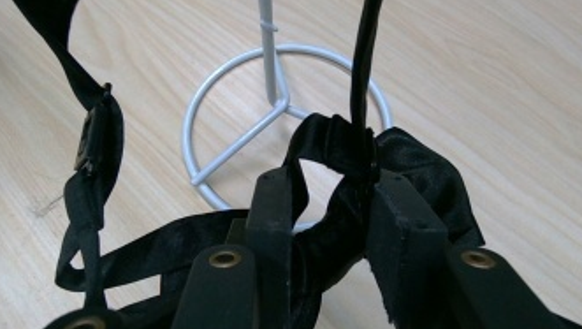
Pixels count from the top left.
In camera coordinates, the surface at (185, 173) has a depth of 24 cm.
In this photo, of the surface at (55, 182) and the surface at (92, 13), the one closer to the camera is the surface at (55, 182).
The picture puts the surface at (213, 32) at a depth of 29 cm.
